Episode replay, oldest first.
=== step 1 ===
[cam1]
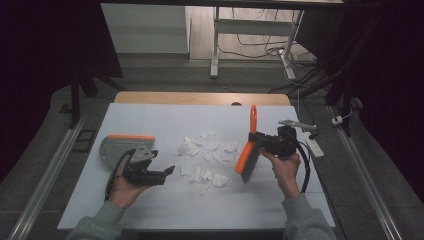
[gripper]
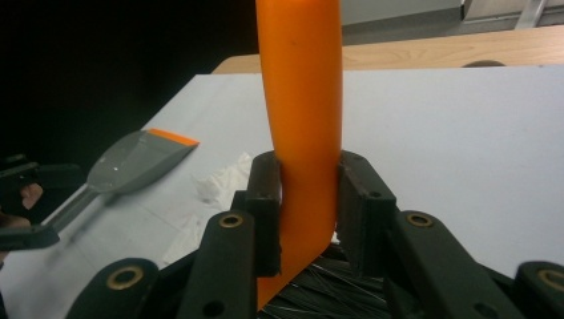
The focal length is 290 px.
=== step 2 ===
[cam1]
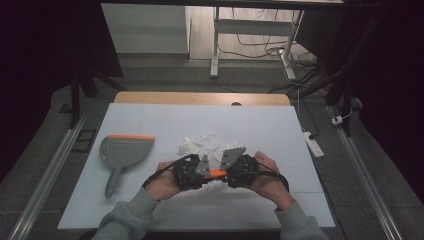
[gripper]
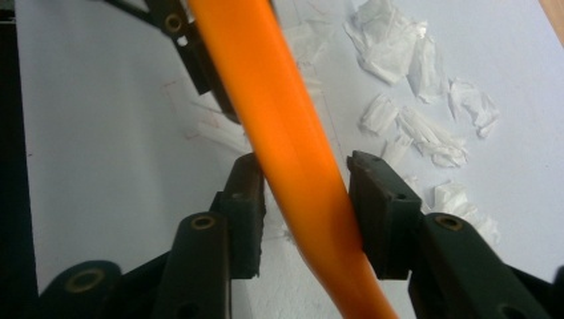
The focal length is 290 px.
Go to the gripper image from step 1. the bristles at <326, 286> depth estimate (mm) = 223
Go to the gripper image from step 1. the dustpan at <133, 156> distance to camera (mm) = 523
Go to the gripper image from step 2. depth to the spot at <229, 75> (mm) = 79
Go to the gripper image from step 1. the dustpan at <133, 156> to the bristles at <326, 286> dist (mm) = 439
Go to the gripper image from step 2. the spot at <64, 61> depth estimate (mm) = 190
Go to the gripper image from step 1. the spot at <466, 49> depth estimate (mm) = 364
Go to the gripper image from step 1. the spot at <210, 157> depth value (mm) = 418
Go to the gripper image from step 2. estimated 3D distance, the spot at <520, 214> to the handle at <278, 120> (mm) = 269
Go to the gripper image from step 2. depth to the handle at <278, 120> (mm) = 80
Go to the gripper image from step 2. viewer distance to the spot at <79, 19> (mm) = 199
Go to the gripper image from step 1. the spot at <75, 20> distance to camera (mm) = 643
